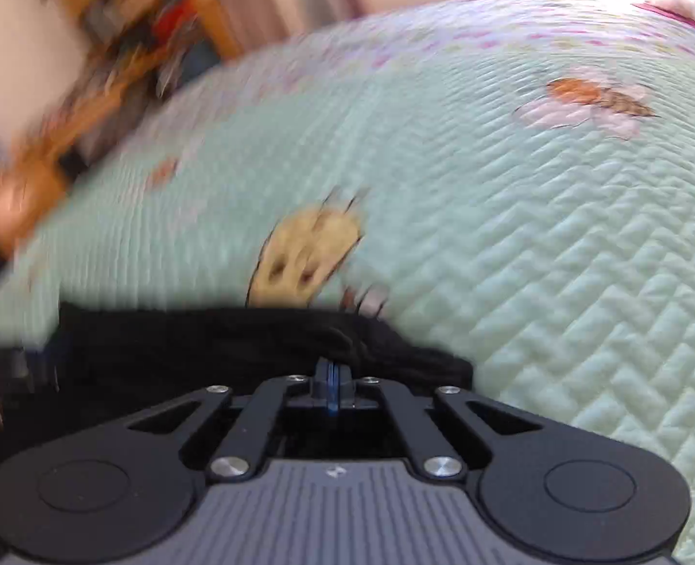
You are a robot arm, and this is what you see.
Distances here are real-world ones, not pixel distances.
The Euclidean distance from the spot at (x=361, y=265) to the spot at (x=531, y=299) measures 4 in.
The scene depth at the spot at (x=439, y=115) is 14 in.
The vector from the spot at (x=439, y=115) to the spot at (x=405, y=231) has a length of 8 in.
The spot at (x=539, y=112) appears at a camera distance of 12 in.
